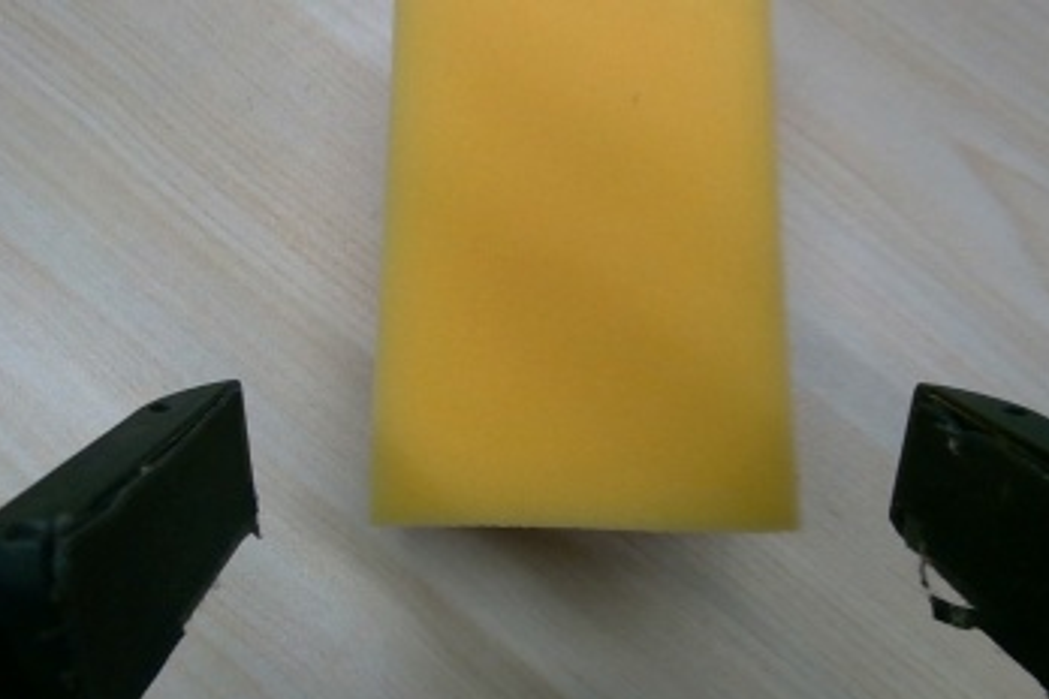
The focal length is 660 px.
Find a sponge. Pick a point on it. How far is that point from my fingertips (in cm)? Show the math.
Where the fingertips would meet: pixel (563, 399), depth ≈ 11.2 cm
Sponge: pixel (583, 254), depth ≈ 10.6 cm
Forward = object depth - fingertip depth = 10.6 - 11.2 = -0.6 cm
Right of the fingertips ≈ 0.3 cm
Down from the fingertips ≈ -2.4 cm
Total distance = √(forward² + right² + down²) = √((-0.6)² + 0.3² + (-2.4)²) = 2.5 cm
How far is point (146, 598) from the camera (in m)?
0.07
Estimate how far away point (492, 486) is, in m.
0.10
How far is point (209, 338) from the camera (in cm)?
13.6
